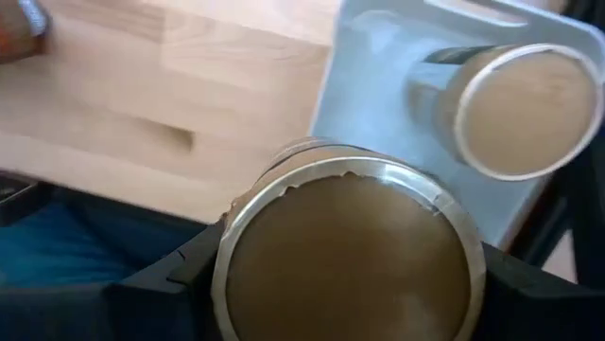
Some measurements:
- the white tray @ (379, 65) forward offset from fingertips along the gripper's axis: 15.1 cm
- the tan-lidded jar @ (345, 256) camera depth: 6.8 cm
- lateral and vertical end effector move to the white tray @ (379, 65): right by 4.6 cm, up by 4.9 cm
